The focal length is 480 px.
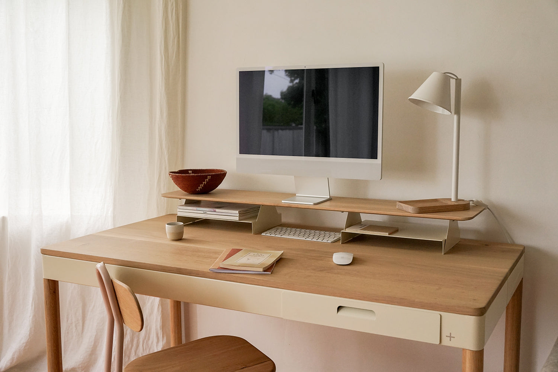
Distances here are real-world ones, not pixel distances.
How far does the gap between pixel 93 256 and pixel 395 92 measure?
4.05 ft

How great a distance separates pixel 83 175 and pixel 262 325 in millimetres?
1059

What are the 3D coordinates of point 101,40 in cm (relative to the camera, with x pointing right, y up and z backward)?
(-79, 65, -217)

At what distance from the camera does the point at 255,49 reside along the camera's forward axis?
2098 mm

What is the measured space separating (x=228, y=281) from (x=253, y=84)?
0.85 metres

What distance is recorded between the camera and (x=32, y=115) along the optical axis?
2.13m

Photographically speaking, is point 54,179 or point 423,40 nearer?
point 423,40

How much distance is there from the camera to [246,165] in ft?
6.45

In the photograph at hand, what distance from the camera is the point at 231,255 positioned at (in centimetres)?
153

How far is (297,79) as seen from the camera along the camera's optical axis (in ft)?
5.97

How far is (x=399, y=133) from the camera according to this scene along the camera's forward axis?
6.12 feet

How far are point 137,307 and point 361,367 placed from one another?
1079 mm

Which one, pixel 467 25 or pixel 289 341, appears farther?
pixel 289 341

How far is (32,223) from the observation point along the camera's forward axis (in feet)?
7.12

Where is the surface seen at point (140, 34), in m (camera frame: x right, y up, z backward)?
(-0.63, 0.69, -2.21)

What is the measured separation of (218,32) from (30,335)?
1.62 metres

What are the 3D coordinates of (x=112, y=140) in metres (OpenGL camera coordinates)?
(-0.76, 0.21, -2.21)

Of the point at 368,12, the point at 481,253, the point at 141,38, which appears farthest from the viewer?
the point at 141,38

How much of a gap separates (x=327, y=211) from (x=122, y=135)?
39.3 inches

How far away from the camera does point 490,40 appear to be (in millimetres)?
1690

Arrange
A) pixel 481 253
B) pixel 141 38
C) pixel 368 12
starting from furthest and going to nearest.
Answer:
pixel 141 38 > pixel 368 12 > pixel 481 253

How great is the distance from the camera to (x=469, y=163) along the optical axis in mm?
1768
